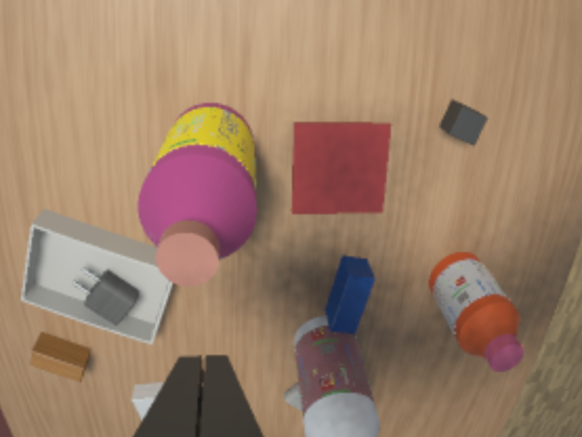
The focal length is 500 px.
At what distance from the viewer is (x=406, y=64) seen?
1.225 ft

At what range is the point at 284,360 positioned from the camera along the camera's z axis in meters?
0.497

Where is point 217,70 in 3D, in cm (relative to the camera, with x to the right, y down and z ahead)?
(-5.6, -11.3, 36.4)

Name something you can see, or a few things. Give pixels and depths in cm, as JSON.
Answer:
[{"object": "block", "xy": [463, 122], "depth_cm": 37.2}, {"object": "plug", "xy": [110, 297], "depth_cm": 41.4}, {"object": "bottle", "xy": [200, 194], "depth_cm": 25.1}, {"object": "tray", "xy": [68, 263], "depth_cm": 42.4}, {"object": "tile", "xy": [339, 167], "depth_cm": 40.2}]

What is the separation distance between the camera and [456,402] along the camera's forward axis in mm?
556

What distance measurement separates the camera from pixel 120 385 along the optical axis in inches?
19.67

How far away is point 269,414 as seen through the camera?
1.753ft

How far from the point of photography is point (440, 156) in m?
0.411

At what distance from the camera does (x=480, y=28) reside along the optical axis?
1.193ft

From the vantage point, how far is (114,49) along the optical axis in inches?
13.72

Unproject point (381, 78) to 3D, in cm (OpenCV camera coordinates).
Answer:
(7.2, -11.0, 37.7)

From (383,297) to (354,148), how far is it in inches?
6.20
